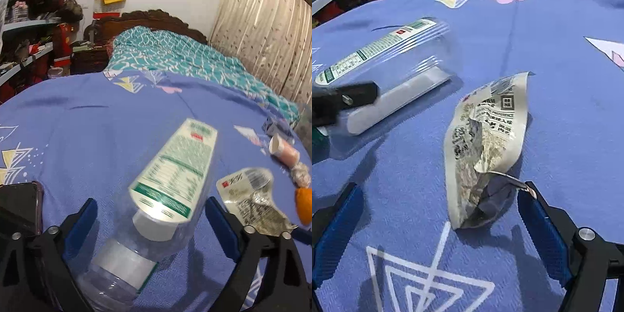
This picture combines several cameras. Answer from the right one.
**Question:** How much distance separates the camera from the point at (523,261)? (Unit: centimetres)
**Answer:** Approx. 13.2 centimetres

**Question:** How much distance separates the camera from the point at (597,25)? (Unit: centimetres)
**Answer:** Approx. 28.7 centimetres

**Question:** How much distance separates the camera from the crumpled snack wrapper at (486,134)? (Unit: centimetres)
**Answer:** Approx. 14.2 centimetres

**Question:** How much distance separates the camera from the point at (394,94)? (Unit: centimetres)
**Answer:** Approx. 20.2 centimetres

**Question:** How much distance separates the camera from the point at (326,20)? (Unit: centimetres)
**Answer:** Approx. 95.7 centimetres

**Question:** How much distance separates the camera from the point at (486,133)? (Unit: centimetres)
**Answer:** Approx. 14.2 centimetres

